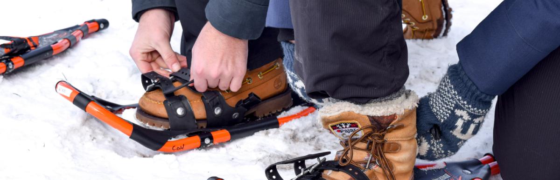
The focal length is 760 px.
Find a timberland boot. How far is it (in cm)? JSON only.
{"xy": [251, 85], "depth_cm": 141.4}
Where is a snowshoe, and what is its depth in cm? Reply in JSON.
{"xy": [174, 136], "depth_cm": 135.7}
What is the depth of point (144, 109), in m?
1.385
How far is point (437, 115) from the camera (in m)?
1.148
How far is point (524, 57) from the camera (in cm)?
104.5
